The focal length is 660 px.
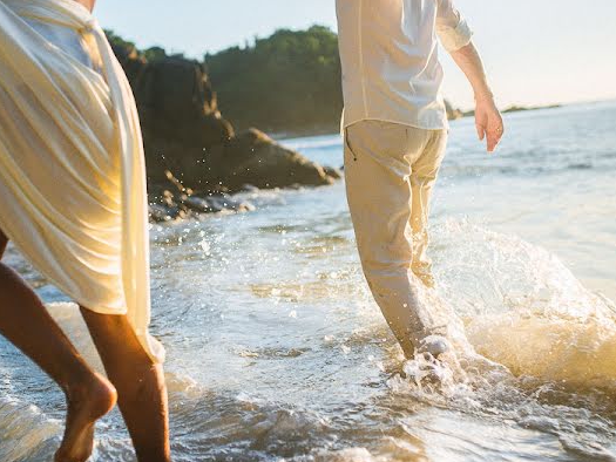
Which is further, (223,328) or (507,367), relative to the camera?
(223,328)

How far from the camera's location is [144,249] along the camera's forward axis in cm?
190

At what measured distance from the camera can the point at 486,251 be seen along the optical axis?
5724 mm

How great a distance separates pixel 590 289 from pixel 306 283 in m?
2.21

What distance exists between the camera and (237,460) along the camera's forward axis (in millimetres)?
2282

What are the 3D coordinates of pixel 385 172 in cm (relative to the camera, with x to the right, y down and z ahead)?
(38, -28, 324)

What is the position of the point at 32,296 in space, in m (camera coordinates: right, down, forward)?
(-0.80, 0.19, 1.90)

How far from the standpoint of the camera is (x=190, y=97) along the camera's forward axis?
24.3 meters

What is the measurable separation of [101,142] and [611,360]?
242cm

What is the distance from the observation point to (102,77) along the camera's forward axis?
1.85m

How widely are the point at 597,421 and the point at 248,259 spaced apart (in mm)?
5197

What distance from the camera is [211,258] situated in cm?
766

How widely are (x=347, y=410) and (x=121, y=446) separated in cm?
92

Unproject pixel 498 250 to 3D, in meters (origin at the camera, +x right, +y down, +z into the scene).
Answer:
(1.57, 0.17, 5.49)

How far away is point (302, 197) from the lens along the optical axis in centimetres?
1711

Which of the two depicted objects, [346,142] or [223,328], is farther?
[223,328]

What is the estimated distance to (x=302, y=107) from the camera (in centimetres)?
7901

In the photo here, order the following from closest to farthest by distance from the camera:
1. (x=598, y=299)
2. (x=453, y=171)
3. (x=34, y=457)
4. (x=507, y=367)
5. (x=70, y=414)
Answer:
1. (x=70, y=414)
2. (x=34, y=457)
3. (x=507, y=367)
4. (x=598, y=299)
5. (x=453, y=171)

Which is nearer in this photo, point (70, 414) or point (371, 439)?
point (70, 414)

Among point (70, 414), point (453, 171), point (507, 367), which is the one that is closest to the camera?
point (70, 414)

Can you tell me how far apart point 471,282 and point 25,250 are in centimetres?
374

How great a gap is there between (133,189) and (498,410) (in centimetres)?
173

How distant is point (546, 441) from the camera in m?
2.35
